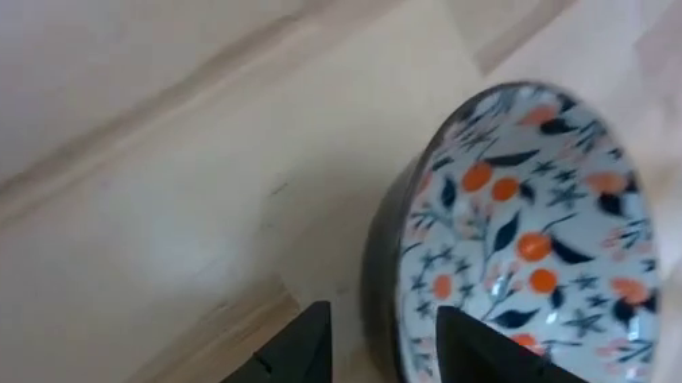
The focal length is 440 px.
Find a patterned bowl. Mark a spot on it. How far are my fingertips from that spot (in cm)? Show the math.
Where the fingertips would meet: pixel (390, 323), depth ≈ 11.0 cm
Patterned bowl: pixel (512, 238), depth ≈ 17.4 cm
Ahead = object depth - fingertip depth = 17.4 - 11.0 = 6.4 cm
Right of the fingertips ≈ 5.5 cm
Down from the fingertips ≈ -2.3 cm
Total distance = √(ahead² + right² + down²) = √(6.4² + 5.5² + (-2.3)²) = 8.7 cm
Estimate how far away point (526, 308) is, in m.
0.175
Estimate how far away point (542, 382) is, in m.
0.067
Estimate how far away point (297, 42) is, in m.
0.154
